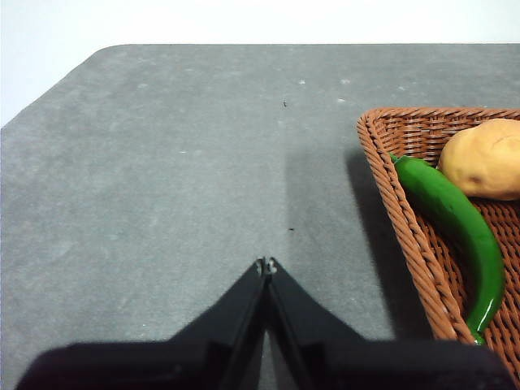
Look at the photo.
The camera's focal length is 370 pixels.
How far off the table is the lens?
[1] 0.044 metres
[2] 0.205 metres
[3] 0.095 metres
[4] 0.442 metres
[2] 0.205 metres
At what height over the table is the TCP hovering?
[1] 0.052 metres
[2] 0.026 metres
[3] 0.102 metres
[3] 0.102 metres
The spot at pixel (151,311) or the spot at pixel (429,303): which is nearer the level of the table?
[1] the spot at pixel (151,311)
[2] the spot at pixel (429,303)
[1] the spot at pixel (151,311)
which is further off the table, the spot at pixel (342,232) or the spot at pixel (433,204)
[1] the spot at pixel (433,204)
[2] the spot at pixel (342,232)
[1] the spot at pixel (433,204)
